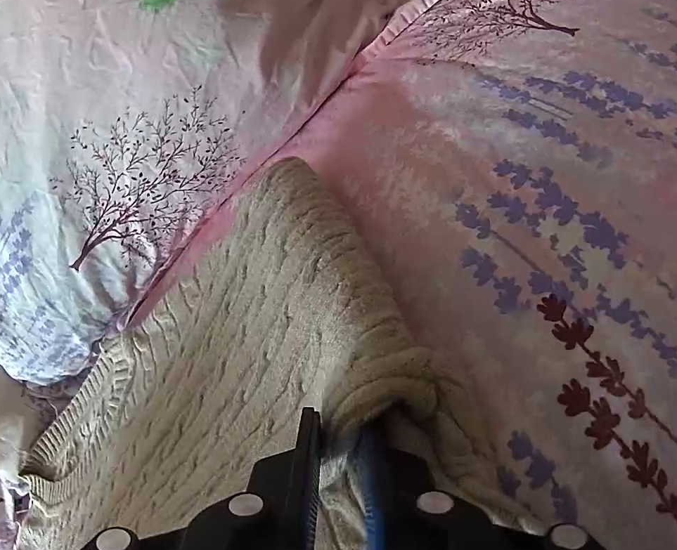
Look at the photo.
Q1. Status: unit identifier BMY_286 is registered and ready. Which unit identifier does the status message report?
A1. The reported unit identifier is BMY_286.

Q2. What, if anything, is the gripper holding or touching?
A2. The gripper appears to be at a fold of the beige knitted fabric.

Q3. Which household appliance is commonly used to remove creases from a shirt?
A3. A clothes iron

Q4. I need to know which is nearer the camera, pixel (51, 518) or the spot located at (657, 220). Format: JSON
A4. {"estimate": "spot located at (657, 220)"}

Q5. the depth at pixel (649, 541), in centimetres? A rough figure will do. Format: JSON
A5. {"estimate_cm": 6}

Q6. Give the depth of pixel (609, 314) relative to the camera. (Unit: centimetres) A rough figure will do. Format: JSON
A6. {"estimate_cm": 10}

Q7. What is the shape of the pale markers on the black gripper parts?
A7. Round or oval

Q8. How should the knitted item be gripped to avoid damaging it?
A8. Gently, without snagging the yarn

